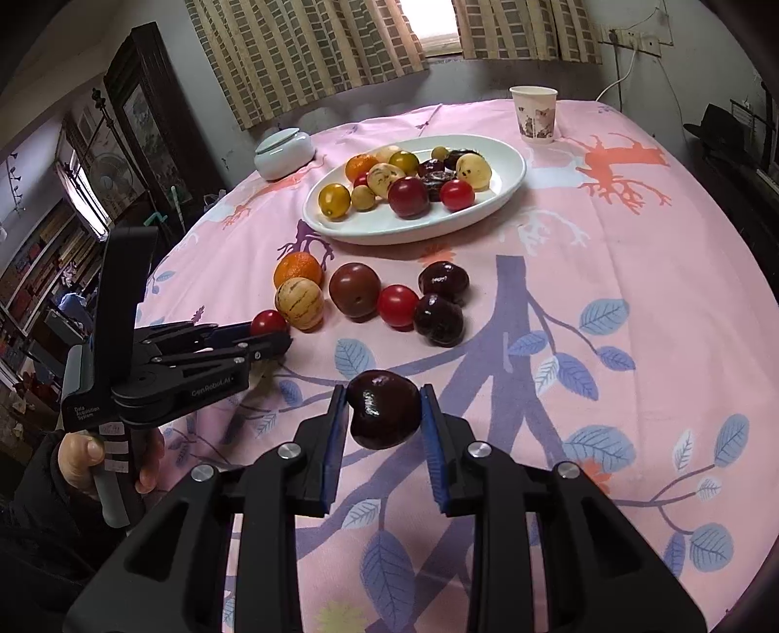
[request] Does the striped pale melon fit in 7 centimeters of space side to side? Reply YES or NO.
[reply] YES
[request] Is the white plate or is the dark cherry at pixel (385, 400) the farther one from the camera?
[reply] the white plate
